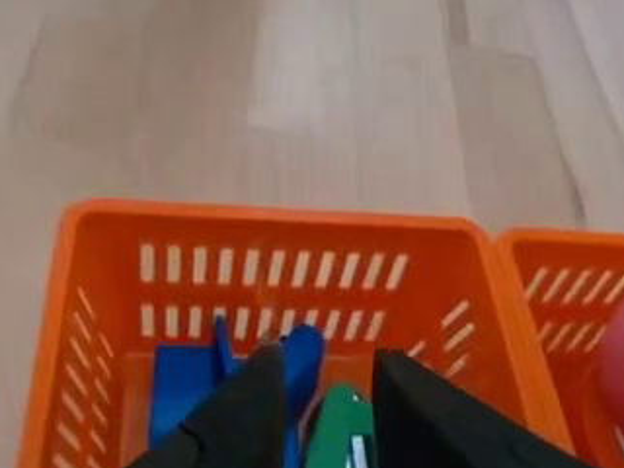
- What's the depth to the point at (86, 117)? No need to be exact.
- About 25 cm
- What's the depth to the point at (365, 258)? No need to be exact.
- About 18 cm
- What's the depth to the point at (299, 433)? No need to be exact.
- About 17 cm
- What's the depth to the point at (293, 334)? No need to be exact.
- About 18 cm
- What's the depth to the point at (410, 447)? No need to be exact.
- About 8 cm
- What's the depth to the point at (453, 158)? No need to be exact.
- About 28 cm
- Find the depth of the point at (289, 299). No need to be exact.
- About 18 cm
